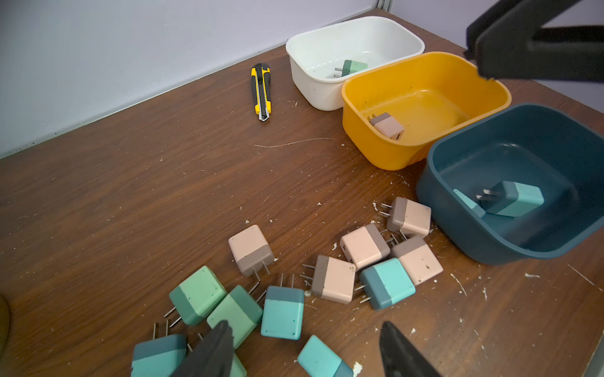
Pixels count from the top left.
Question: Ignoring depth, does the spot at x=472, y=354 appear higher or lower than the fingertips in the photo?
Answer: The spot at x=472, y=354 is lower in the photo.

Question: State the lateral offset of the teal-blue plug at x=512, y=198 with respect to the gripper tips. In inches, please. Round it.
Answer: I'd say 10 inches to the right.

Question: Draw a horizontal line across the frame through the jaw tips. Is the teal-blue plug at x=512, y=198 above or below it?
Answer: In the frame, the teal-blue plug at x=512, y=198 is above the jaw tips.

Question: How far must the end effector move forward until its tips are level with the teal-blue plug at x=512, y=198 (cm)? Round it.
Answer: About 17 centimeters, forward only.

